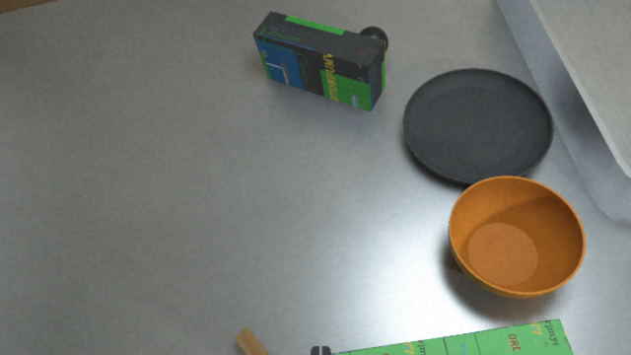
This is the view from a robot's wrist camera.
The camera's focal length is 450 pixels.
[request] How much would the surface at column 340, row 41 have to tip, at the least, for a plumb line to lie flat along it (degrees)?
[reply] 90
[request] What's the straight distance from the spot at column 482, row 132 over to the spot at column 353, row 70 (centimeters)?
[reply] 15.1
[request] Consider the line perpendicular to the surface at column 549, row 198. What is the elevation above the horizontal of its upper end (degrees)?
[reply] 7
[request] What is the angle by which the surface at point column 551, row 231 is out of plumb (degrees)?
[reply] 29
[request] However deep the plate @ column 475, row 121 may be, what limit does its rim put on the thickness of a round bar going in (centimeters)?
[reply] 14.4
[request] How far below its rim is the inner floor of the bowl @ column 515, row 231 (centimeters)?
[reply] 4.9
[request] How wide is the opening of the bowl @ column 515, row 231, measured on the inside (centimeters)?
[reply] 10.0
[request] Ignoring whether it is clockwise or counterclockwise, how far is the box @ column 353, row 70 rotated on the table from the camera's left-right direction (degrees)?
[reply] 28
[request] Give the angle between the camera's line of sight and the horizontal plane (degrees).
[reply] 58
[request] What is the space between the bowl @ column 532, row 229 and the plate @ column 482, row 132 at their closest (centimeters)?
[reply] 2.1
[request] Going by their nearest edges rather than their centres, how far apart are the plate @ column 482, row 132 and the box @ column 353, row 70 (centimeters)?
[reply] 3.8
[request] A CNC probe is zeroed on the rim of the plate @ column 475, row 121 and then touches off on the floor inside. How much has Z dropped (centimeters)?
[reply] 1.5
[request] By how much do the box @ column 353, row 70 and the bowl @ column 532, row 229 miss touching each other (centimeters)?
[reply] 15.6
